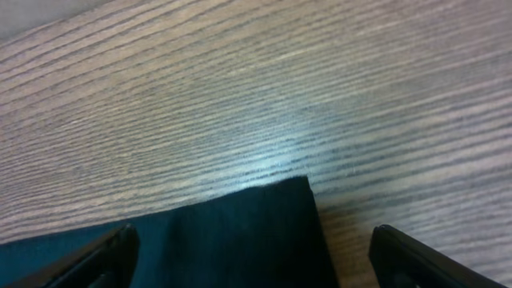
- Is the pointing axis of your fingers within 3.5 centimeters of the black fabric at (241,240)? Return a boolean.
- true
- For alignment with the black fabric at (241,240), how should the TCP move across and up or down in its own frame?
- left by 0.6 centimeters, down by 2.2 centimeters
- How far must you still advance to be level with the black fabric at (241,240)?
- 2.1 centimeters
